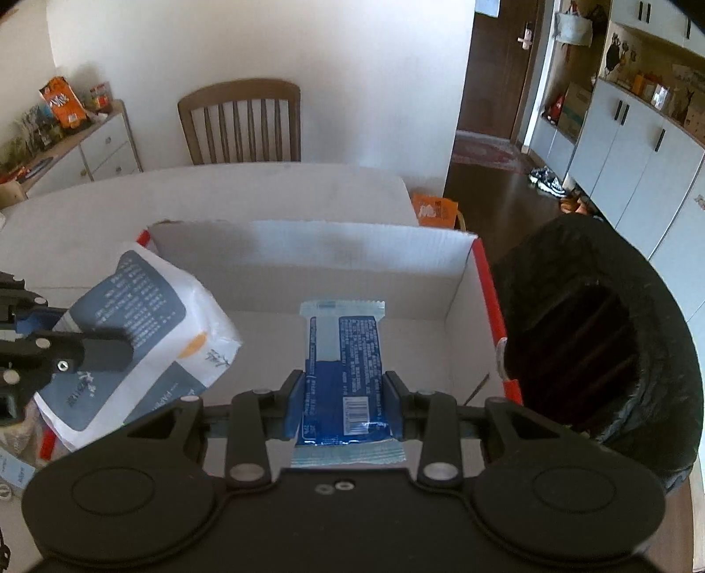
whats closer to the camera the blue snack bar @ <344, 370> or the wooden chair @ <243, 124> Should be the blue snack bar.
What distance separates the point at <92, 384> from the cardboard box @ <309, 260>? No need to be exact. roughly 19 centimeters
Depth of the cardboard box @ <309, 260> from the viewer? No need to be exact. 27 centimeters or so.
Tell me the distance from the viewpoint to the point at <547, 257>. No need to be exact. 48 centimeters from the camera.
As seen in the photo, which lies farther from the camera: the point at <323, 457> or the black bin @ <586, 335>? I'd go with the black bin @ <586, 335>.
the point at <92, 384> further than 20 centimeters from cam no
